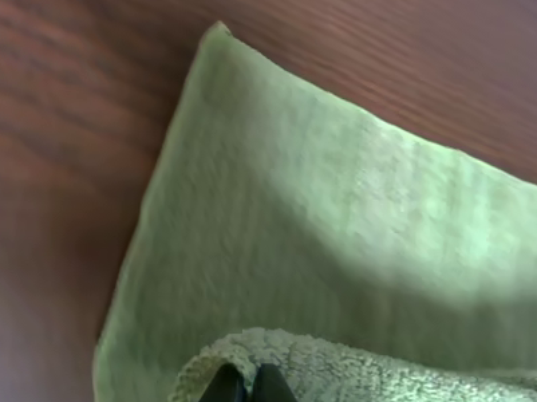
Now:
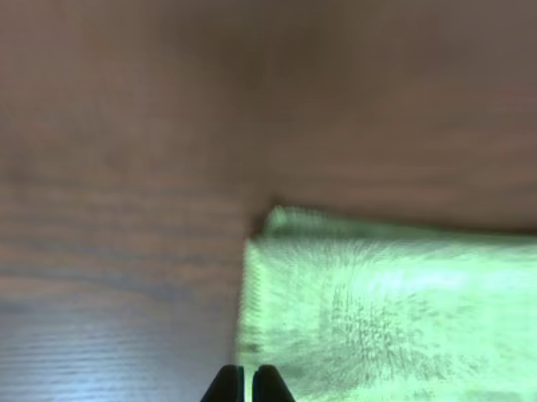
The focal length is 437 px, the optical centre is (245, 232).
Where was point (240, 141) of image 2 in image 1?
[263, 44]
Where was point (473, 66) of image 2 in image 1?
[483, 70]
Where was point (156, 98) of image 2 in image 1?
out of view
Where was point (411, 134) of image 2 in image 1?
[427, 112]
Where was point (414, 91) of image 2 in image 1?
[435, 71]
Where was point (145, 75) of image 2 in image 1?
out of view
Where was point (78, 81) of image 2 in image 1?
out of view
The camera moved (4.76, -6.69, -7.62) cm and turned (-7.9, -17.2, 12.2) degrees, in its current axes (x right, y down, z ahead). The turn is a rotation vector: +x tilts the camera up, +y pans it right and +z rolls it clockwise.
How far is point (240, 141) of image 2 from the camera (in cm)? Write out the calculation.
Same point in image 1: (263, 44)
Lens distortion: small
With the camera's turn undone = (263, 44) rotated by (7.9, 17.2, -12.2) degrees = (352, -58)
Shift in y = -58 - 141 = -199 px
Pixels from centre = -58 - 232 = -290 px
Depth = (focal length · move down - pixels from centre · move ahead) / shift = (437 · (-6.69) - (-290) · (-7.62)) / (-199) = (-2923.53 - 2209.8) / (-199) = -5133.33 / (-199) = 25.8 cm
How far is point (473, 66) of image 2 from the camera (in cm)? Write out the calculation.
Same point in image 1: (483, 70)
Lens distortion: small
With the camera's turn undone = (483, 70) rotated by (7.9, 17.2, -12.2) degrees = (659, -138)
Shift in y = -138 - 66 = -204 px
Pixels from centre = -138 - 232 = -370 px
Depth = (focal length · move down - pixels from centre · move ahead) / shift = (437 · (-6.69) - (-370) · (-7.62)) / (-204) = (-2923.53 - 2819.4) / (-204) = -5742.93 / (-204) = 28.2 cm
